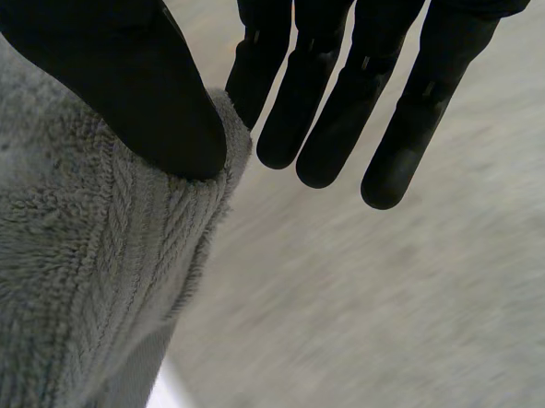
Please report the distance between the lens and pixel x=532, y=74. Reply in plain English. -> Around 0.570 metres.
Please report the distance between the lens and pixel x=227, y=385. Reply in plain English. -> Around 0.543 metres.
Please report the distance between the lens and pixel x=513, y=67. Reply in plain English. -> Around 0.580 metres.
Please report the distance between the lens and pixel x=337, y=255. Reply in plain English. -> Around 0.560 metres.
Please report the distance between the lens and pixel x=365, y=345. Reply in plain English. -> Around 0.515 metres.
